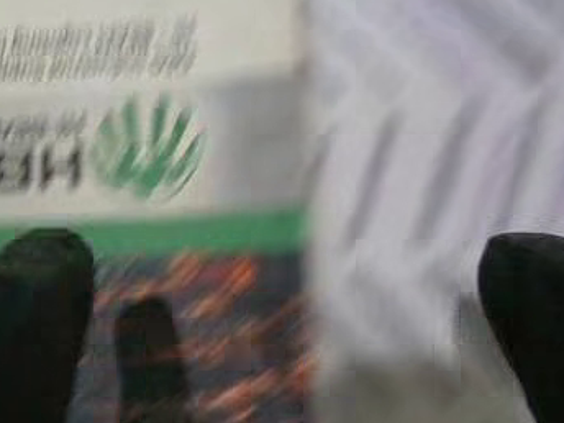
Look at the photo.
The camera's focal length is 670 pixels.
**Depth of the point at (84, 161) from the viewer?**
15.1 cm

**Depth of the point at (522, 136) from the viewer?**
15.1 cm

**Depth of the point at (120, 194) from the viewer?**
14.9 cm

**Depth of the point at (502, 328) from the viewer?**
10.3 cm

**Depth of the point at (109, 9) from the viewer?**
15.8 cm

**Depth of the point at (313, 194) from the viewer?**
14.9 cm

